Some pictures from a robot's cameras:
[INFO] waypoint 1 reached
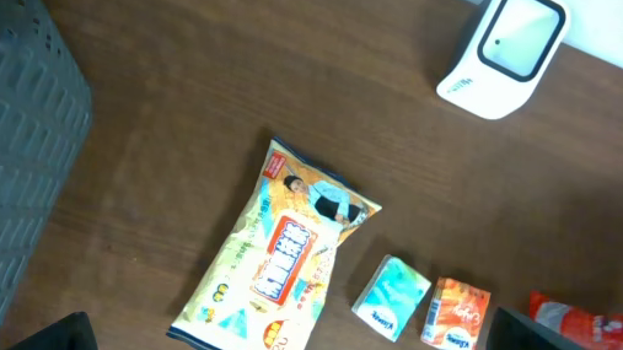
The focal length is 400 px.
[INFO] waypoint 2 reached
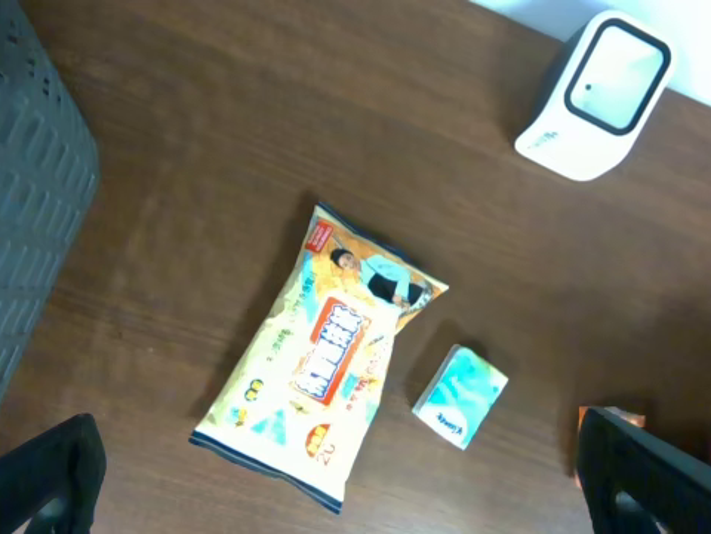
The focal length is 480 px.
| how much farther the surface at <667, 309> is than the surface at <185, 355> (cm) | 9.6 |
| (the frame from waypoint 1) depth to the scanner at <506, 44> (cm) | 44.1 |
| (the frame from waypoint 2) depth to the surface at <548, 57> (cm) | 51.1 |
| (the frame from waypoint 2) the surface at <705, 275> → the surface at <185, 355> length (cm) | 53.8 |
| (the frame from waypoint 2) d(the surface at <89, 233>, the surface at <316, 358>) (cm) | 22.2 |
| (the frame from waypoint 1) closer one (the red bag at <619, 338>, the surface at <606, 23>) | red bag at <619, 338> |
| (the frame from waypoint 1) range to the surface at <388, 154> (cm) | 47.5 |
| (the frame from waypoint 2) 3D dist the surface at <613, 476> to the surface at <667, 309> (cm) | 50.8 |
